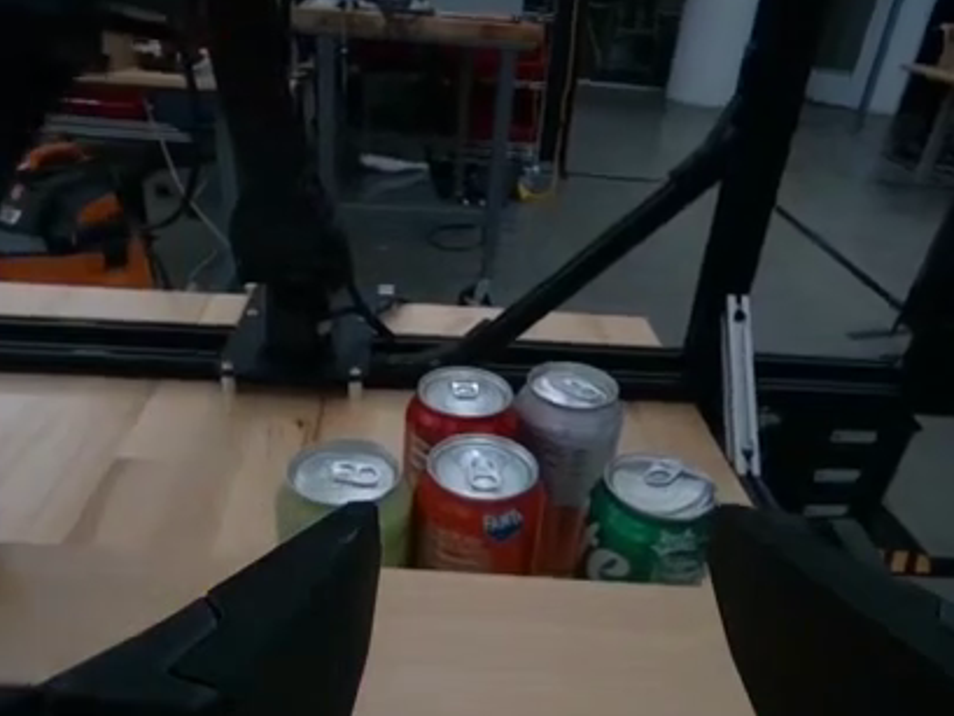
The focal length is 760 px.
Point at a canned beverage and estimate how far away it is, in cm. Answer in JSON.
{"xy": [341, 472], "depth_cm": 35.7}
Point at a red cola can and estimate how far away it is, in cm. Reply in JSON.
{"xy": [465, 395], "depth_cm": 42.4}
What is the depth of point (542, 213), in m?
3.71
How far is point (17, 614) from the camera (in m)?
0.23
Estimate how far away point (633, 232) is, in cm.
61.5
